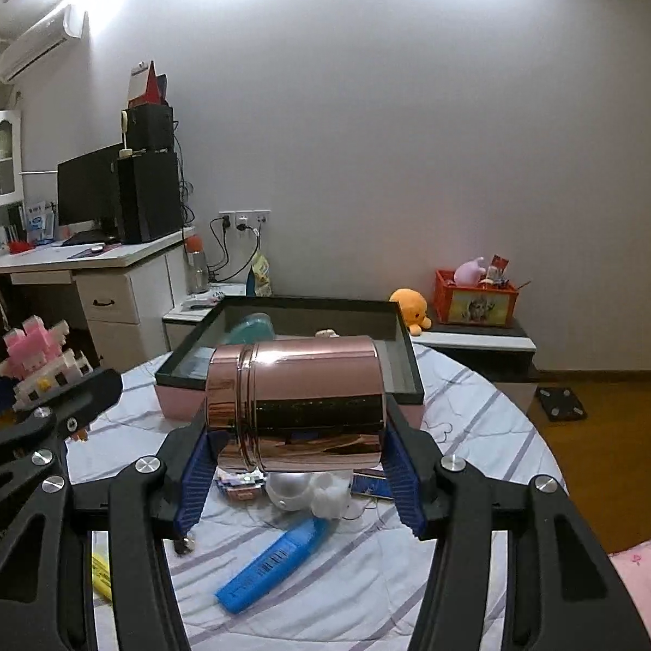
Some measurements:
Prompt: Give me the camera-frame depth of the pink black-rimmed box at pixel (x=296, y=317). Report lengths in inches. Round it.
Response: 21 in

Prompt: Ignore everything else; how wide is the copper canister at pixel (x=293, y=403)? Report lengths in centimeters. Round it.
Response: 5 cm

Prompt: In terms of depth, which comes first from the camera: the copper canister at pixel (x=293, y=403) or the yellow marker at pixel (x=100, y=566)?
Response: the copper canister

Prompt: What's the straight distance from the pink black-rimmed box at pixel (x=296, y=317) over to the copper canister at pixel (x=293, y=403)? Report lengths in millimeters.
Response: 437 mm

